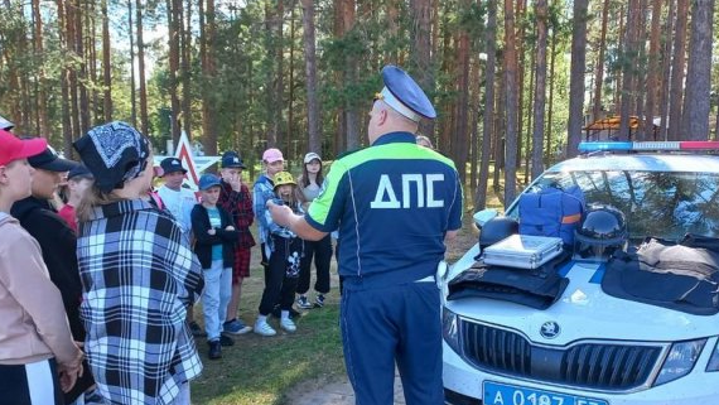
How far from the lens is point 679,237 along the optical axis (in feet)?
14.4

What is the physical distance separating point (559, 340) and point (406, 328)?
805 mm

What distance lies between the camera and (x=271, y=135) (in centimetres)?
3007

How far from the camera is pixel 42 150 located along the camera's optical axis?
2.85m

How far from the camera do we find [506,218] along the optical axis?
4825mm

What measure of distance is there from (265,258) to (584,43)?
1251 centimetres

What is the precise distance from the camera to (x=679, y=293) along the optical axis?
343 centimetres

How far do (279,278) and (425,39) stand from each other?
41.5ft

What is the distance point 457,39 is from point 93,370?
22744mm

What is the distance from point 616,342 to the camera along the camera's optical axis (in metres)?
3.20

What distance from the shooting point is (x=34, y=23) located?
80.3ft

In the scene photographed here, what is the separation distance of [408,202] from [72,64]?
20701mm

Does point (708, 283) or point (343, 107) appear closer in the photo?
point (708, 283)

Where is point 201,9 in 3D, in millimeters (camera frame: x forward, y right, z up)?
(25782, -6256, 7611)

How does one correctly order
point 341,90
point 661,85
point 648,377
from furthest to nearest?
point 661,85 > point 341,90 > point 648,377

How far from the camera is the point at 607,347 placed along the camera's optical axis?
3.21 m

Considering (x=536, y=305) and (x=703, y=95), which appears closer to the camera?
(x=536, y=305)

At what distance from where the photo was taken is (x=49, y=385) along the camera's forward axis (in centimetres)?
251

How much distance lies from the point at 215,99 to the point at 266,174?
19.3 m

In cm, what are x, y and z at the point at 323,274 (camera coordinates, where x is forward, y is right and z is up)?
(791, -45, -89)

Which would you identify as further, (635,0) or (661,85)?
(661,85)

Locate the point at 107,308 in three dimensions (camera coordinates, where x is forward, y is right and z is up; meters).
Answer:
(2.46, -0.97, -0.41)

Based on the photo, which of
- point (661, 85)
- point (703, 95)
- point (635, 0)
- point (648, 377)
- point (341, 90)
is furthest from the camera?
point (661, 85)
